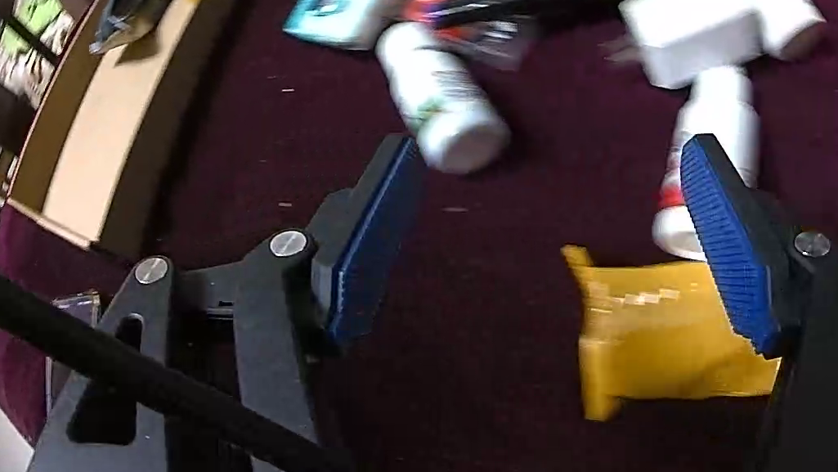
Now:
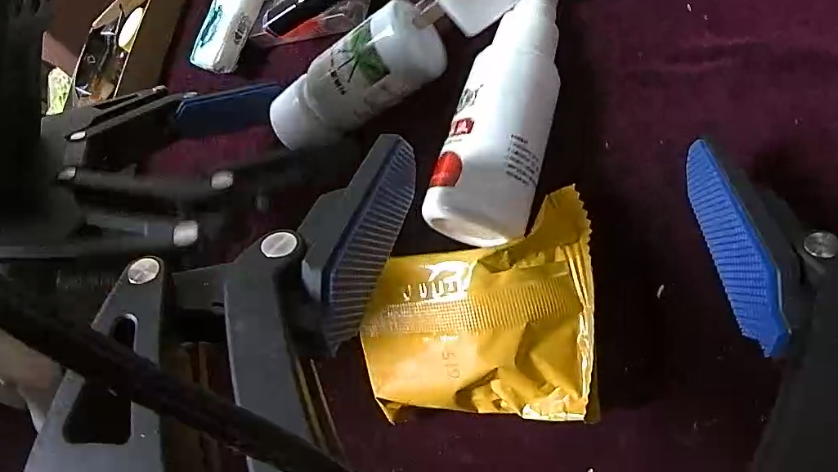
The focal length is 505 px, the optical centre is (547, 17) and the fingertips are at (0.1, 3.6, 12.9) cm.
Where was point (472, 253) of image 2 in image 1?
[688, 266]
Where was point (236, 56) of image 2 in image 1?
[374, 36]
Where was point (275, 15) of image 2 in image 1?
[442, 9]
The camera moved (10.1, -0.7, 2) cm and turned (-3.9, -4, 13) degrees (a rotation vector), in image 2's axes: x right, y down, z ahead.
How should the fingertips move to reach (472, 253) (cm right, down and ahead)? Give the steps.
Same point in image 1: (688, 266)
Lens distortion: too large to triangulate
Estimated depth ≈ 12.1 cm
Right of the camera ≈ -2.0 cm
Down from the camera ≈ 6.2 cm
Offset = (right, down, depth) - fingertips = (-2.0, 6.2, 12.1) - (0.1, 3.6, 12.9) = (-2.1, 2.6, -0.8) cm
Would closing now pinch that exact spot? no
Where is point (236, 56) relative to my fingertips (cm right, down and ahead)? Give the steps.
Same point in image 1: (374, 36)
Lens distortion: too large to triangulate
Estimated depth ≈ 24.6 cm
Right of the camera ≈ -17.6 cm
Down from the camera ≈ 2.2 cm
Offset = (right, down, depth) - fingertips = (-17.6, 2.2, 24.6) - (0.1, 3.6, 12.9) = (-17.7, -1.4, 11.7) cm
Would closing now pinch that exact spot? no
